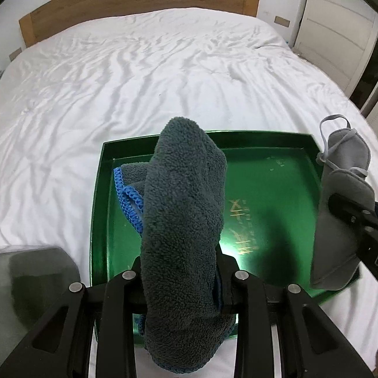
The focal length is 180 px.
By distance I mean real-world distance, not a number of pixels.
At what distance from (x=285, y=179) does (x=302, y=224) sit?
64mm

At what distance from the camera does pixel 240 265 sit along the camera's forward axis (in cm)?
16.6

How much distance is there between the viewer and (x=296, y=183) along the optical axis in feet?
0.70

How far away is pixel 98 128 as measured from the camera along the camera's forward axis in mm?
231

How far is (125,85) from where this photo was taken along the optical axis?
0.29 metres

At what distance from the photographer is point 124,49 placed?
0.44 metres

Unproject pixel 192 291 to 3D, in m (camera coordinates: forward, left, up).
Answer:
(0.067, -0.002, -0.043)

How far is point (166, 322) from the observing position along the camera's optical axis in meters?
0.06

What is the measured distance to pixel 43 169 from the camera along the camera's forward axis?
0.19 m

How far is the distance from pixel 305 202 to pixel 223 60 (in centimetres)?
41.1

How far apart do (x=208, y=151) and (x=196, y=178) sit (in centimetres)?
2.1

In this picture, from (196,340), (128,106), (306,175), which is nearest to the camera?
(196,340)

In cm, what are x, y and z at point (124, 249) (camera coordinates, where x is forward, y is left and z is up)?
(16.8, 6.6, -6.2)

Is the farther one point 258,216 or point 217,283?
point 258,216

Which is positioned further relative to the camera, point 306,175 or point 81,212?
point 306,175

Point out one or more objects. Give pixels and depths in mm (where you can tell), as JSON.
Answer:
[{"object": "wrinkled white sheet", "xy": [124, 87], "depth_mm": 292}, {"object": "dark teal fleece towel", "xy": [182, 189], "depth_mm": 73}, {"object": "mask", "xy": [345, 157]}, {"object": "green tray", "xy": [270, 162], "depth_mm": 225}]

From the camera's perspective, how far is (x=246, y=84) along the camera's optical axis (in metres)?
0.32

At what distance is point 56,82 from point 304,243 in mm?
652
